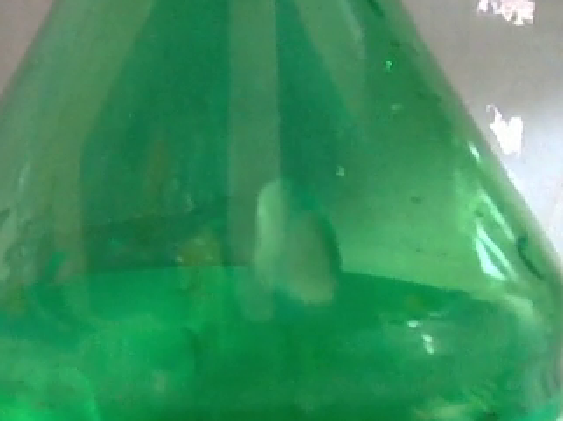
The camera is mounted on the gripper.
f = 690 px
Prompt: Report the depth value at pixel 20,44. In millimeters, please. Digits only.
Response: 96

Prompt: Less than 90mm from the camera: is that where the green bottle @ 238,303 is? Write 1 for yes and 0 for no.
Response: 1

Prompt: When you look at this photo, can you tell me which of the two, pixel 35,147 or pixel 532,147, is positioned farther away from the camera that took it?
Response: pixel 532,147

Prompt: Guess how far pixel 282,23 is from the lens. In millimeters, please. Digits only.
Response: 61

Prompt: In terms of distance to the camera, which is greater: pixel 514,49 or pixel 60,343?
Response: pixel 514,49

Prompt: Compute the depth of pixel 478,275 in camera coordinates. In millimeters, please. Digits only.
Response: 58

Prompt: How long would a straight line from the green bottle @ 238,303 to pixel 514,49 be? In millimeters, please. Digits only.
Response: 67

